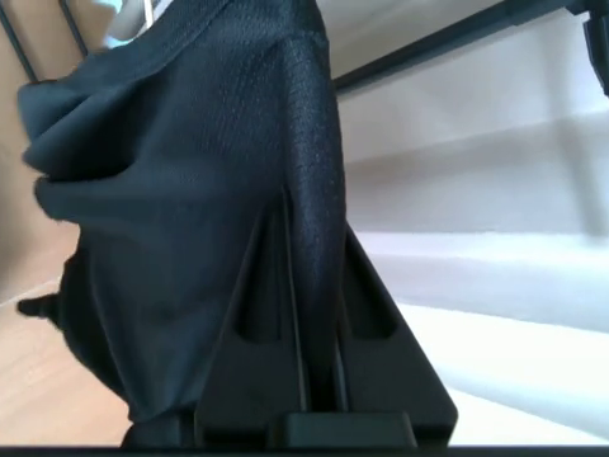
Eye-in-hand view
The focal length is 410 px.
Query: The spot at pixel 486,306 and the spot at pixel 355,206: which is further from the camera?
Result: Seen from the camera, of the spot at pixel 486,306 and the spot at pixel 355,206 the further one is the spot at pixel 355,206.
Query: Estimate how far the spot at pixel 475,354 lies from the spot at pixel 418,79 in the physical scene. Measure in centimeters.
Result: Measured point to point, the spot at pixel 418,79 and the spot at pixel 475,354 are 44.9 cm apart.
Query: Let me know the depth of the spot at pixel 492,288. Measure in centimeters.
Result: By my estimate, the spot at pixel 492,288 is 62.3 cm from the camera.
